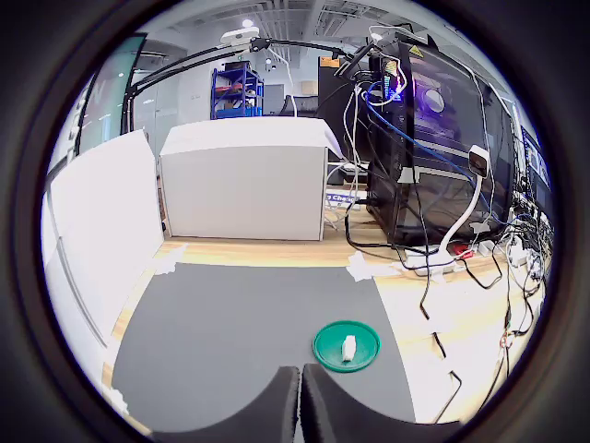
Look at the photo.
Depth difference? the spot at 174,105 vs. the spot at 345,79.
Approximately 358.7 cm.
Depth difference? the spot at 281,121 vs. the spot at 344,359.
Approximately 21.1 cm.
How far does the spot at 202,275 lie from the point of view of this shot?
Approximately 42.2 cm.
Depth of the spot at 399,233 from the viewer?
About 48.8 cm from the camera.
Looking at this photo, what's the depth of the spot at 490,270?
Looks like 40.0 cm.
